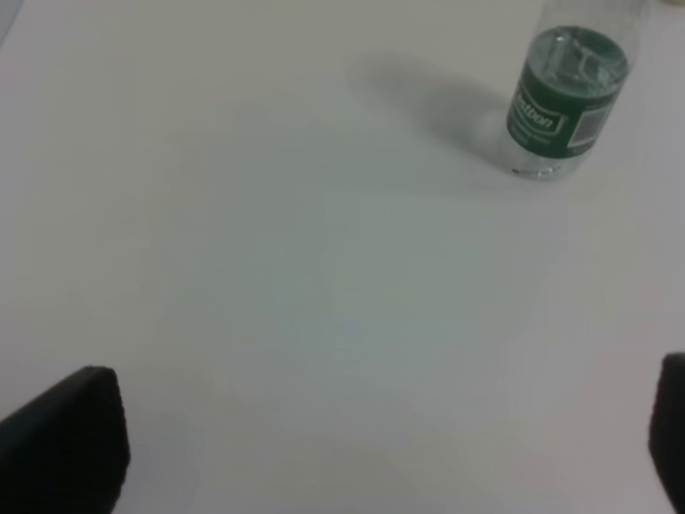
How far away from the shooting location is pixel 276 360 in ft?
1.110

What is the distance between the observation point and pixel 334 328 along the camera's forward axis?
35.1 centimetres

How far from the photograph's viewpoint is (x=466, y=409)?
32.4cm

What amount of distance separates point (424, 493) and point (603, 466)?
0.086 metres

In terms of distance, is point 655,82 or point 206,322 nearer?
point 206,322

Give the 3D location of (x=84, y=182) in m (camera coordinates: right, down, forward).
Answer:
(-0.163, -0.044, 0.415)

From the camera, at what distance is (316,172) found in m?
0.424

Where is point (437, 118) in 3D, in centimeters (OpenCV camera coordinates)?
(6.7, -9.4, 45.8)

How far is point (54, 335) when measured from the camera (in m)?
0.344

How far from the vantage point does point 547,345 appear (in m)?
0.349

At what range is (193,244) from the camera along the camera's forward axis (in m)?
0.386

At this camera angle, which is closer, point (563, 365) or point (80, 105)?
point (563, 365)

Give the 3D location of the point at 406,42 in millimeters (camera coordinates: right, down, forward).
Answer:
(50, -163, 506)

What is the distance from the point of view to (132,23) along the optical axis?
1.694 ft

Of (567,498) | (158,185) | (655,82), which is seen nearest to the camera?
(567,498)

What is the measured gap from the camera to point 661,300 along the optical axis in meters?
0.370

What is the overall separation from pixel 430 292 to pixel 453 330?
2.6cm

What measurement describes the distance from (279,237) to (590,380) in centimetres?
18.9

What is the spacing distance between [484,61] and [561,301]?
21.4cm

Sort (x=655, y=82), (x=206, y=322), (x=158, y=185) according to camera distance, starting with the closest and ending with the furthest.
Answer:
1. (x=206, y=322)
2. (x=158, y=185)
3. (x=655, y=82)

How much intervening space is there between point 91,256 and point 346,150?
0.572 ft

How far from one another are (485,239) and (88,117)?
0.281 meters
